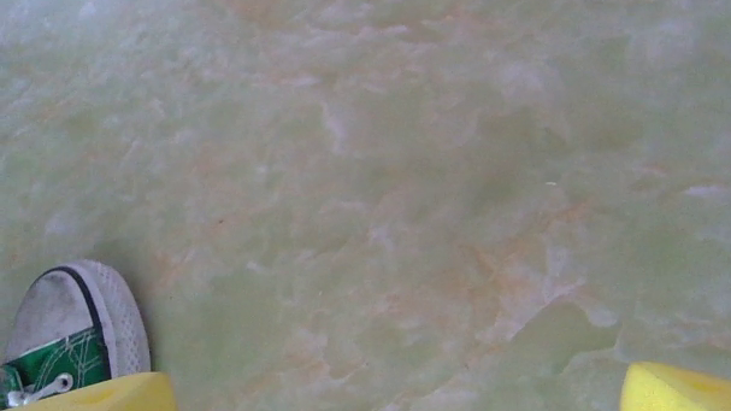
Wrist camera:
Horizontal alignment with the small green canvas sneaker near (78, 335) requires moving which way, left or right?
left
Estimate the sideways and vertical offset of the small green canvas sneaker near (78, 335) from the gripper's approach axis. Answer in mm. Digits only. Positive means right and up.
(-173, -100)
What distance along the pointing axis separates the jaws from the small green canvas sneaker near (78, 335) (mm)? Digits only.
134
